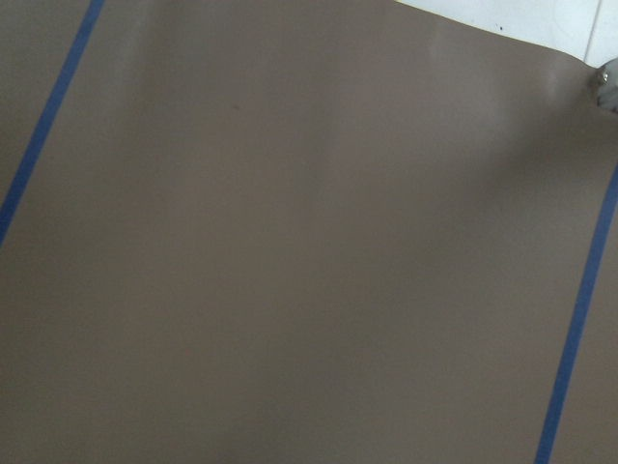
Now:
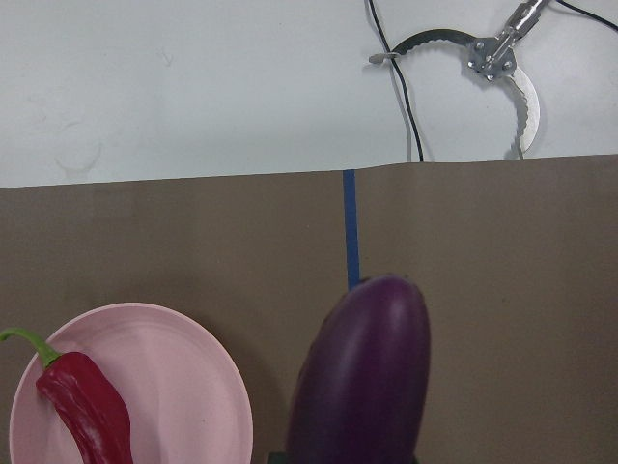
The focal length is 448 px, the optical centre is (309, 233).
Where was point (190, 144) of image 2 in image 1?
out of view
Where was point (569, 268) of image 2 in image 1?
[318, 104]
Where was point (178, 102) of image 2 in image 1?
out of view
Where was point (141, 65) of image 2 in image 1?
out of view
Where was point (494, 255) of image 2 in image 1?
[248, 63]
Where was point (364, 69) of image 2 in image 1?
out of view
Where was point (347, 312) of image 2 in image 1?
moved
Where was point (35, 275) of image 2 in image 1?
out of view
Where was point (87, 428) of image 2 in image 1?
out of view
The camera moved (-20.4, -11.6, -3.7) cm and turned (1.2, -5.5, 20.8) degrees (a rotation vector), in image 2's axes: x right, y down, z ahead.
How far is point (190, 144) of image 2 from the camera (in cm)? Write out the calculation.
In image 1: out of view, so can't triangulate
Estimated depth ≈ 50.6 cm
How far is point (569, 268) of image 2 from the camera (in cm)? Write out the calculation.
In image 1: (318, 104)
Lens distortion: small
With the camera's turn undone = (318, 104) rotated by (-1.2, 5.5, -20.8) degrees = (315, 111)
Shift in x = 315 - 569 = -254 px
Pixels from centre = 315 - 309 = 6 px
Depth = (focal length × move right - pixels from centre × move ahead) / shift = (448 × (-20.4) - 6 × (-3.7)) / (-254) = (-9139.2 - (-22.2)) / (-254) = -9117 / (-254) = 35.9 cm
